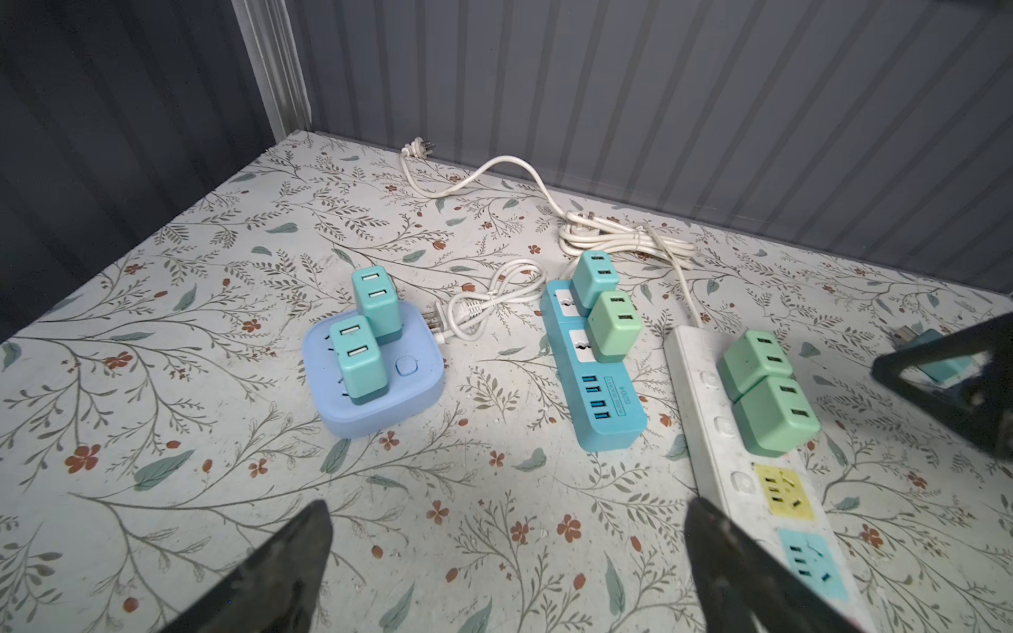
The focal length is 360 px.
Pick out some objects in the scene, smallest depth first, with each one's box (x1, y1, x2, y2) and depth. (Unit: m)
teal USB charger: [329, 314, 389, 405], 0.235 m
green cube plug adapter: [732, 376, 820, 457], 0.254 m
white power strip: [664, 325, 875, 633], 0.255 m
teal USB charger: [352, 266, 403, 345], 0.260 m
green cube plug adapter: [588, 290, 643, 363], 0.279 m
green cube plug adapter: [718, 330, 792, 402], 0.280 m
blue power strip: [540, 281, 647, 453], 0.282 m
blue power strip: [302, 301, 445, 438], 0.283 m
green cube plug adapter: [571, 251, 619, 318], 0.314 m
white power cord: [399, 137, 703, 343], 0.345 m

